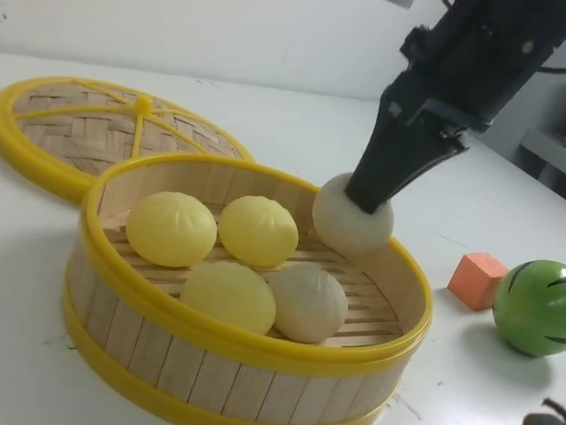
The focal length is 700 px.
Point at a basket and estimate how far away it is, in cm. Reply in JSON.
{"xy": [220, 388], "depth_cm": 35.6}
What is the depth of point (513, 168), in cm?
108.4
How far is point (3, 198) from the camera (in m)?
0.480
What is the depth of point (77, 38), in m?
0.728
